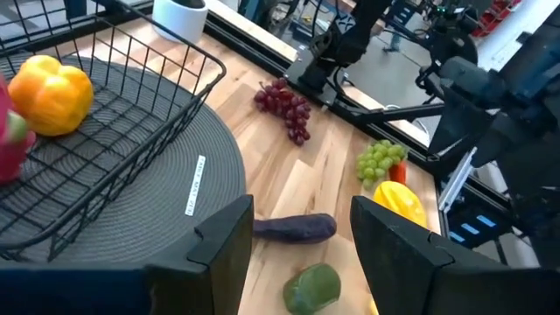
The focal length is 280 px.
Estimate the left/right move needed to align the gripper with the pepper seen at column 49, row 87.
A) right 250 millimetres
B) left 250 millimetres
B)
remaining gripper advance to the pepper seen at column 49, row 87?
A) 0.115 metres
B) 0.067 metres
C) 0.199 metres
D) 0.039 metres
C)
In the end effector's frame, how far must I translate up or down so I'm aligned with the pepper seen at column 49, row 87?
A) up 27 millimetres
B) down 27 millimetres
A)
